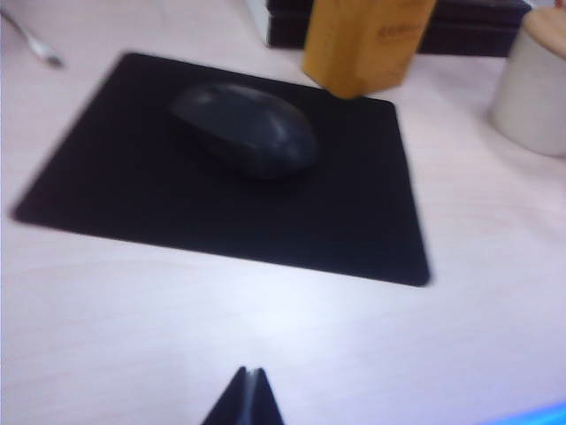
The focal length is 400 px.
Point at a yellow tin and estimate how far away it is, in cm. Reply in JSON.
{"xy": [367, 45], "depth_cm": 30.0}
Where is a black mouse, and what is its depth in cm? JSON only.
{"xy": [248, 128], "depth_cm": 23.0}
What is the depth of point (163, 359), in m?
0.169
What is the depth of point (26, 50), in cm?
29.9
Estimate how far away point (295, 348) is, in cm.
18.1
